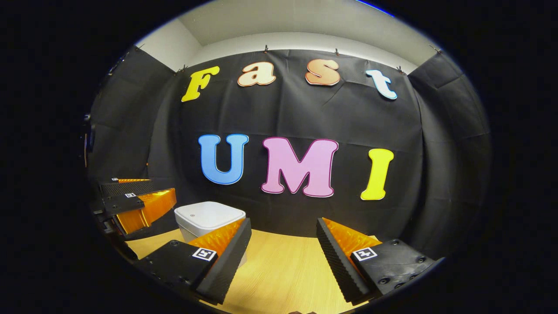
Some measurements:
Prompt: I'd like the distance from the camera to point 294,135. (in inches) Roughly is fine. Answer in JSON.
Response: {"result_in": 25}

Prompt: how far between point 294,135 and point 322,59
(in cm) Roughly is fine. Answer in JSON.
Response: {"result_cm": 58}

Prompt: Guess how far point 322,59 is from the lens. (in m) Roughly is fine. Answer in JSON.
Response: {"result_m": 0.60}

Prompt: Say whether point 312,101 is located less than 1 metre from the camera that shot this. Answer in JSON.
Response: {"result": true}

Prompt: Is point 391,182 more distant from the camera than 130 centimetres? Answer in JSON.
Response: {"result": false}

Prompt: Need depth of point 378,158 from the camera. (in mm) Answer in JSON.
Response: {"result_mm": 549}

